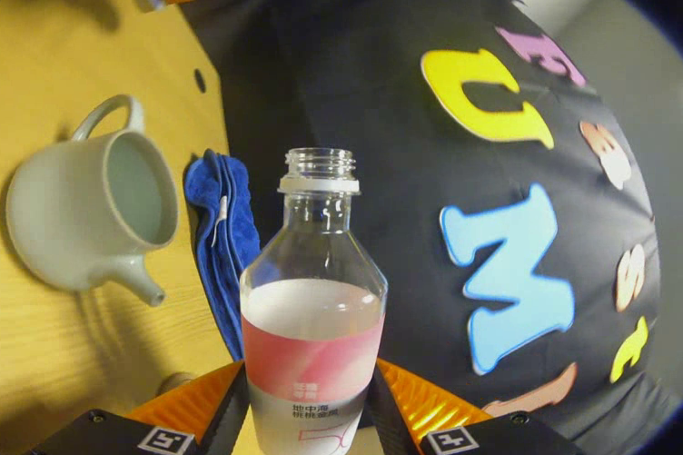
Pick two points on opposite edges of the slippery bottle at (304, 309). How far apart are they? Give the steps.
True size ≈ 5.3 cm
Edge pixels: (241, 309), (384, 309)
Size in pixels = 384 - 241 = 143 px
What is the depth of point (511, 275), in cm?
45.9
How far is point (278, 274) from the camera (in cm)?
10.0
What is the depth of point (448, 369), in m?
0.45
